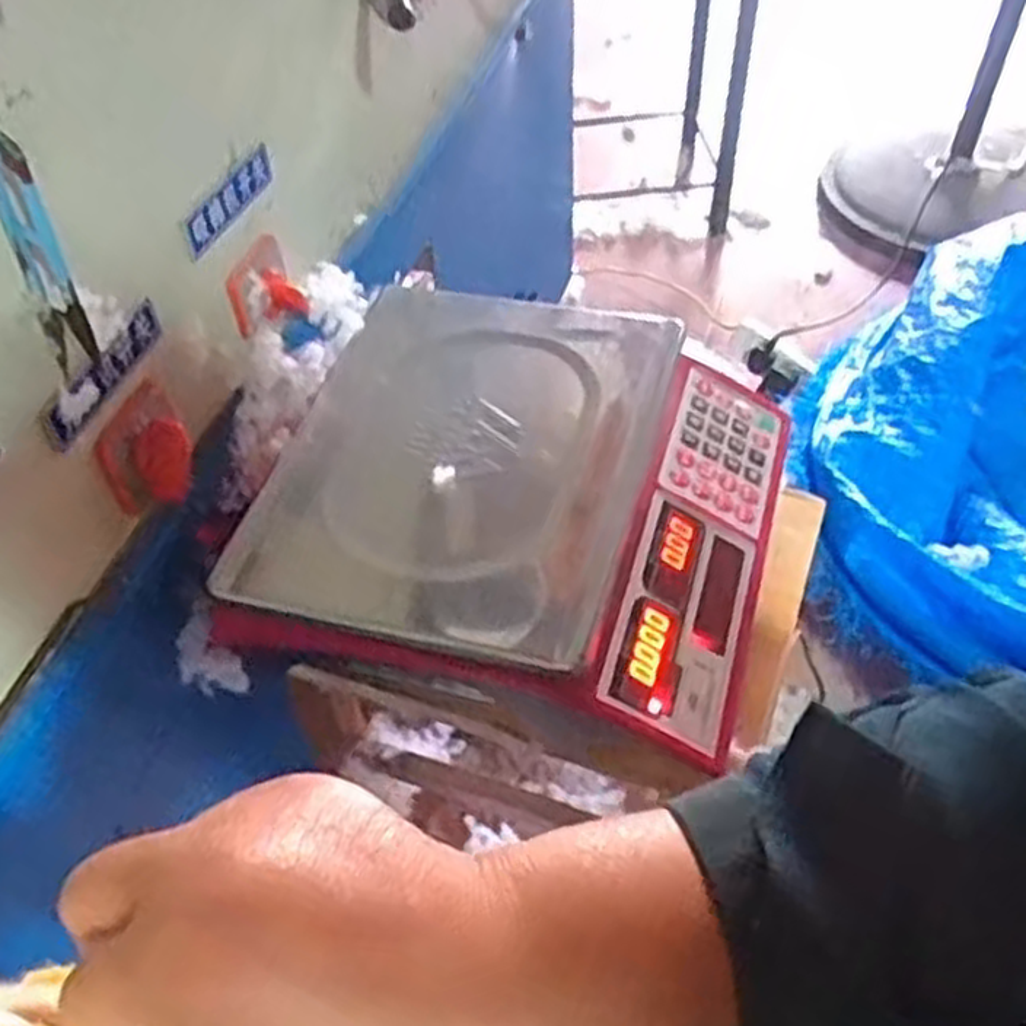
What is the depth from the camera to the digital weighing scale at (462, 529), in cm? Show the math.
Edges: (212, 569), (738, 705)
Physical span across the view ~ 35.1 cm
Span in pixels = sqrt((738 - 212)**2 + (705 - 569)**2) = 543 px
Focal length ~ 1040 px
Depth = focal length * physical span / span in pixels = 1040 * 35.1 / 543 = 67.2 cm
